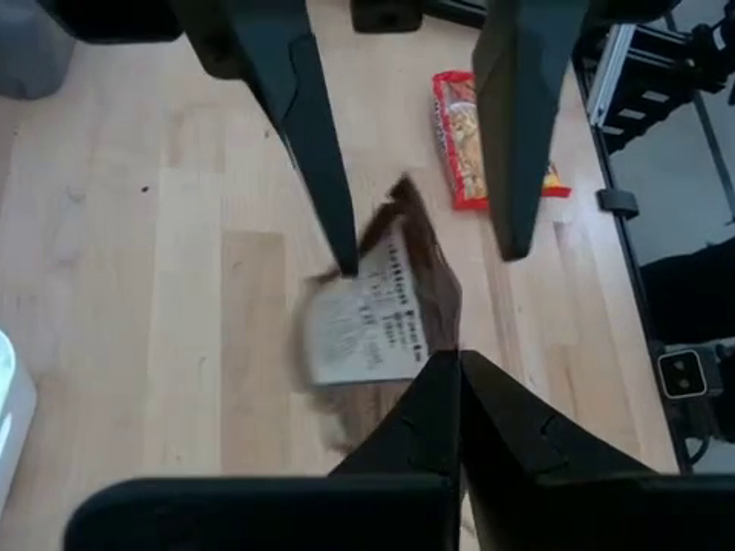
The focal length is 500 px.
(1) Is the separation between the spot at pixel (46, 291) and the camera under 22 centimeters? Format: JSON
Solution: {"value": false}
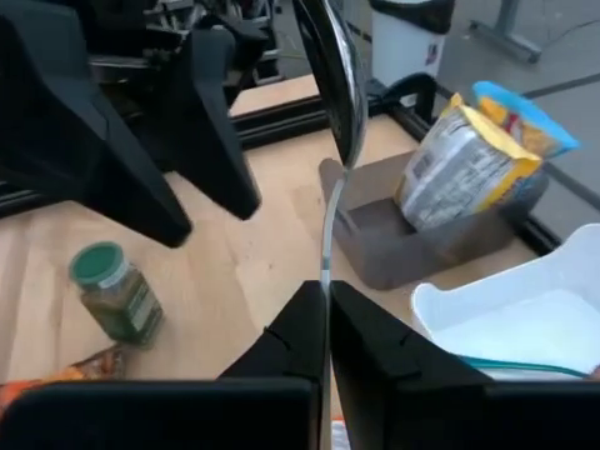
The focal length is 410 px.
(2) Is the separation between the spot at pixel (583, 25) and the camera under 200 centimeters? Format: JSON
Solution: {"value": false}
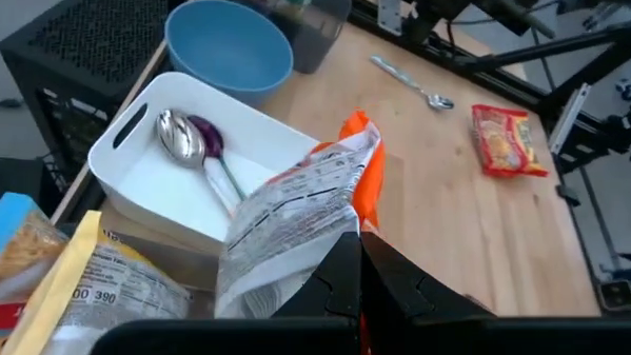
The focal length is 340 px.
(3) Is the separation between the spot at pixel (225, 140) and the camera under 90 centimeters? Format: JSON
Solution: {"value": true}
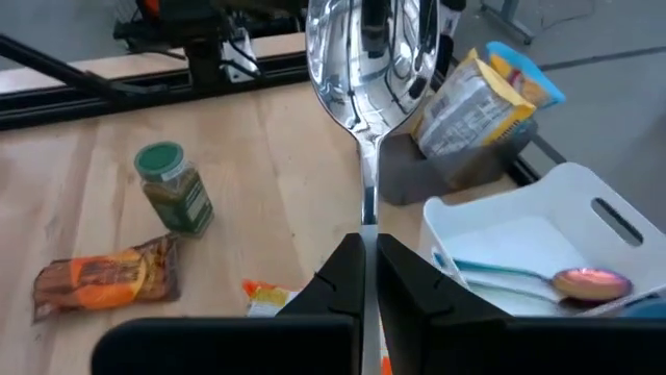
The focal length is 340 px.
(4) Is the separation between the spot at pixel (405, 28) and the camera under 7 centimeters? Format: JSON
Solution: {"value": false}
